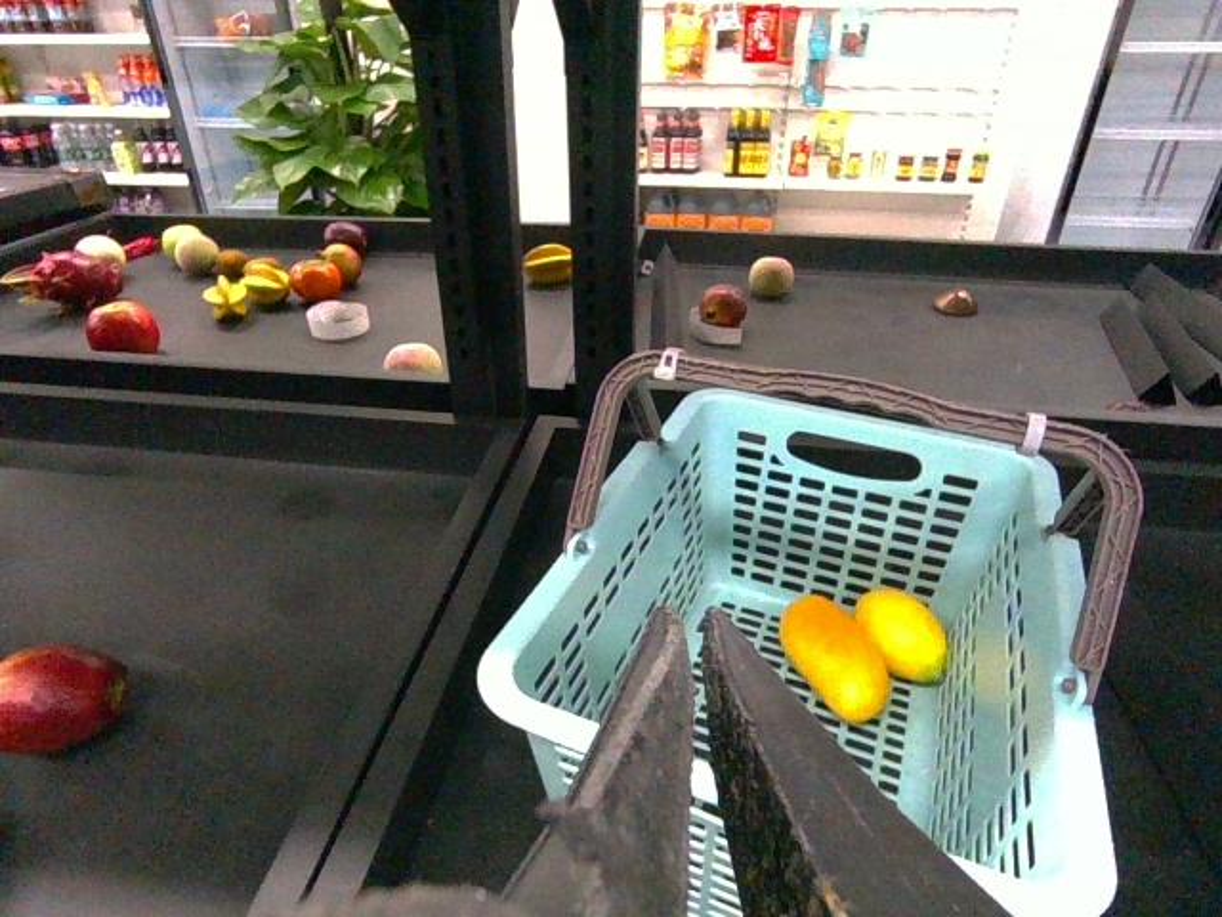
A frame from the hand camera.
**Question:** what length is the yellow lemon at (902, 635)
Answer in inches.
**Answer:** 3.3 in

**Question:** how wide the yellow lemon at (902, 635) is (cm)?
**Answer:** 5.3 cm

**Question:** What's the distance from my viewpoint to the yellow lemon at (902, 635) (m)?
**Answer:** 0.603 m

